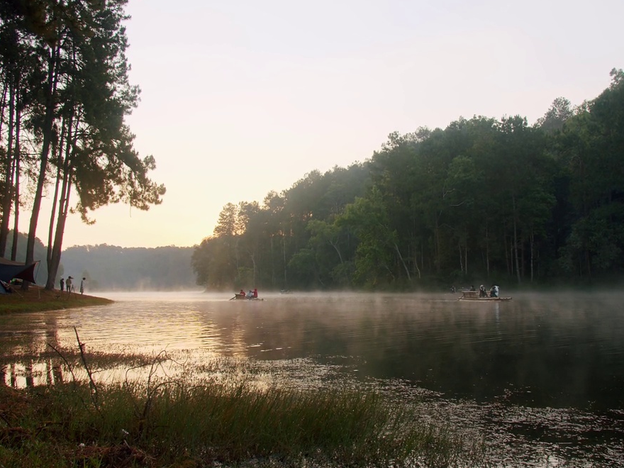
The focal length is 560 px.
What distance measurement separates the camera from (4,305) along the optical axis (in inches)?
1291

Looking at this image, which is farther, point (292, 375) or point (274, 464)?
point (292, 375)

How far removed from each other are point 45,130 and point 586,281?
57426 millimetres

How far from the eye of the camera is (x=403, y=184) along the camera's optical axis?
78.6 metres

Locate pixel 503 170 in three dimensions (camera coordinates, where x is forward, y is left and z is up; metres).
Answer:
(70.36, -24.46, 8.11)

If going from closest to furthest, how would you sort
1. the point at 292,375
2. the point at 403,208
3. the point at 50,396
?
the point at 50,396, the point at 292,375, the point at 403,208

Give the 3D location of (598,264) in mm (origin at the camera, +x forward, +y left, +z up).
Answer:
(61395, -32287, -3406)

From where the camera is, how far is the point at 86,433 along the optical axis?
23.3 feet

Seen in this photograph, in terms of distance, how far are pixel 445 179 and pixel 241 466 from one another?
7006 cm

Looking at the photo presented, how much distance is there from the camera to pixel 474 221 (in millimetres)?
73311

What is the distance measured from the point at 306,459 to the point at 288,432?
0.62 metres

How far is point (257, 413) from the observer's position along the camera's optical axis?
806 centimetres

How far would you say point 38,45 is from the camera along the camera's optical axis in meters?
39.0

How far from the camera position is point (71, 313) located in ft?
121

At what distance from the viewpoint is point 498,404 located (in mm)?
10270

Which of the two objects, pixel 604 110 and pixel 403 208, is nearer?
pixel 604 110

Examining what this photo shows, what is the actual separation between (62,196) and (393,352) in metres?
37.1

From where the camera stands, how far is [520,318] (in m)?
28.8

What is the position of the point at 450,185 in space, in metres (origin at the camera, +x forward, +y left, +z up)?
(73.02, -18.32, 6.40)

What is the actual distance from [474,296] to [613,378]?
127 feet

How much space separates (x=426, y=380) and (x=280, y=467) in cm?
662

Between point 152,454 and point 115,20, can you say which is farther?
point 115,20

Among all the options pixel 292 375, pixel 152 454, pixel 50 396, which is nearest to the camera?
pixel 152 454
